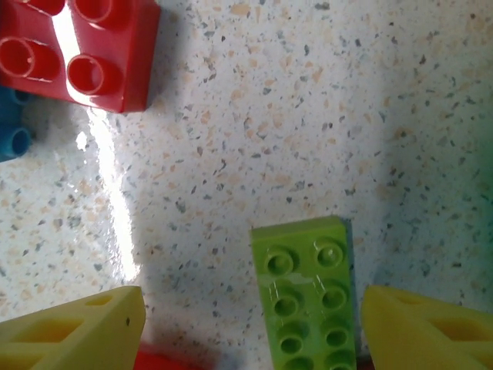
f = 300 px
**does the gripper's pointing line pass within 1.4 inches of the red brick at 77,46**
no

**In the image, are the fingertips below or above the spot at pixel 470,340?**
The fingertips appear above the spot at pixel 470,340 in the image.

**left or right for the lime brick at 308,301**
The side of the gripper that the lime brick at 308,301 is on is the right.

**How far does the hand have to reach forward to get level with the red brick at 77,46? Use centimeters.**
Projected onto the approach axis, the distance from the fingertips to the red brick at 77,46 comes to 1.2 centimeters.

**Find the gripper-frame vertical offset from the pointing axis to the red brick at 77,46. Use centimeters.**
The up/down offset of the red brick at 77,46 from the tool axis, in the end effector's frame, is 7.1 centimeters up.

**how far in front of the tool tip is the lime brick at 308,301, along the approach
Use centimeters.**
Along the gripper's pointing direction, the lime brick at 308,301 lies ahead of the fingertips by 0.8 centimeters.

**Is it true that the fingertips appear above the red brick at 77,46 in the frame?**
No.

